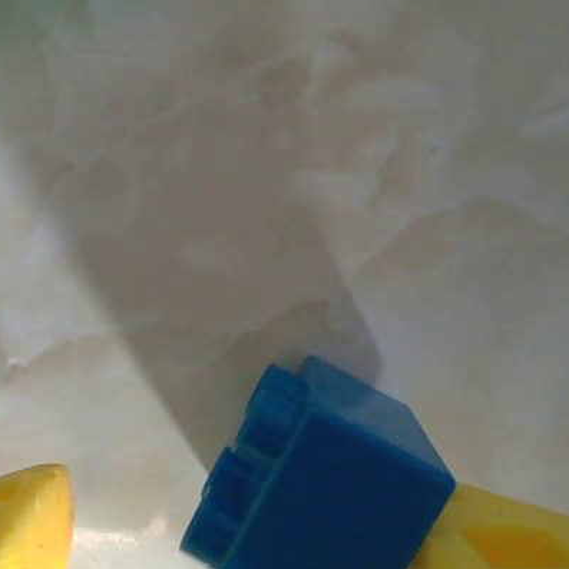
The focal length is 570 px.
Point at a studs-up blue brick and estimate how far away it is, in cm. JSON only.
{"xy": [324, 498], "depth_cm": 7.1}
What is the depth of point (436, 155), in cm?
9.2
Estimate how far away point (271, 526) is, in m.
0.072
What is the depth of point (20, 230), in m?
0.097
